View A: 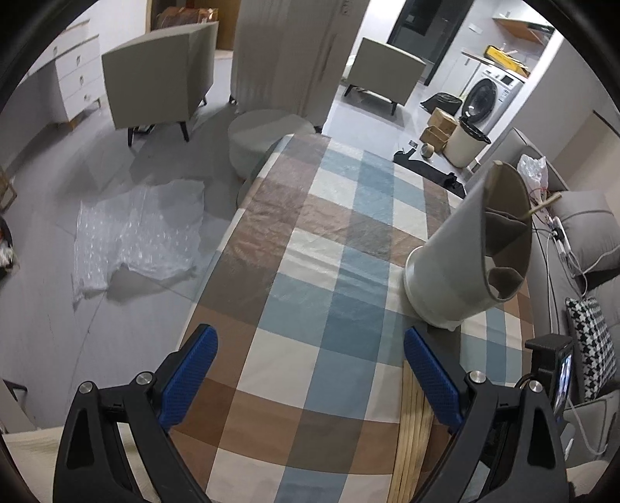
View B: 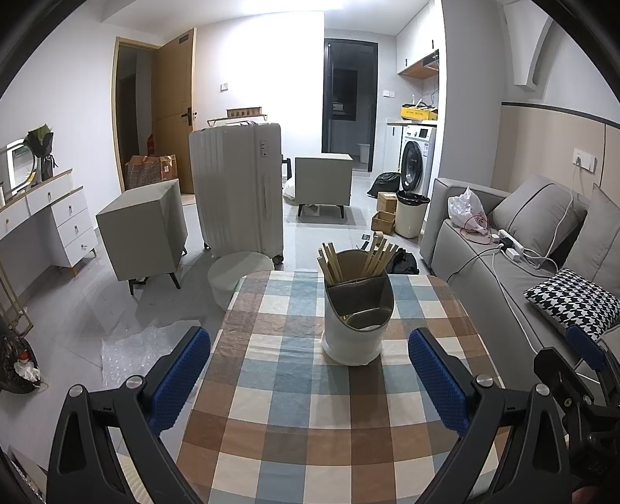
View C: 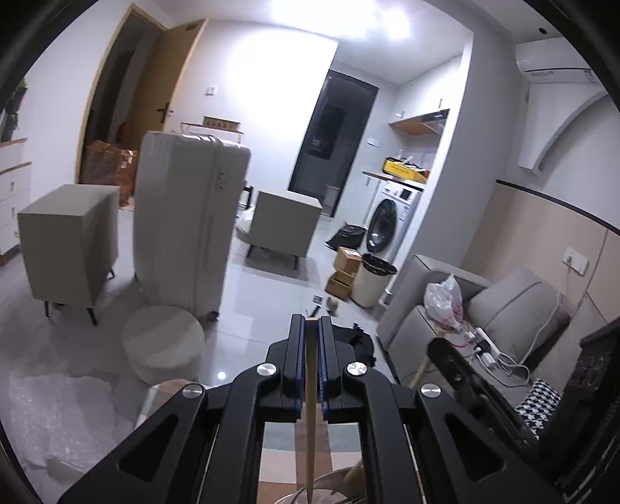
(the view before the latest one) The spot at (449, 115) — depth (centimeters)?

Roughly 129.3 centimeters from the viewpoint.

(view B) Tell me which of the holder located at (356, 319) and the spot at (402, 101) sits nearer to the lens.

The holder located at (356, 319), it seems.

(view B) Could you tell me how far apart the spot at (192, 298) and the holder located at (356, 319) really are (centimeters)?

That's roughly 92.7 centimeters.

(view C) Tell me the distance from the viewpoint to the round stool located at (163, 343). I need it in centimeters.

58.4 centimeters.

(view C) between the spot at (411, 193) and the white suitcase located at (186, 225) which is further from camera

It would be the spot at (411, 193).

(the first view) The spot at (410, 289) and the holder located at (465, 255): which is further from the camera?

That would be the spot at (410, 289).

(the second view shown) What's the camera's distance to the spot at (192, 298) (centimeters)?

103.6 centimeters or so.

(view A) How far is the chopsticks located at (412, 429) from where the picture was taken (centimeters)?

Maybe 19.6 centimeters.

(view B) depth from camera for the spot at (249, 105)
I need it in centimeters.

I'd say 242.4 centimeters.

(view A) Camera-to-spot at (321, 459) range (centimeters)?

16.9 centimeters or so.

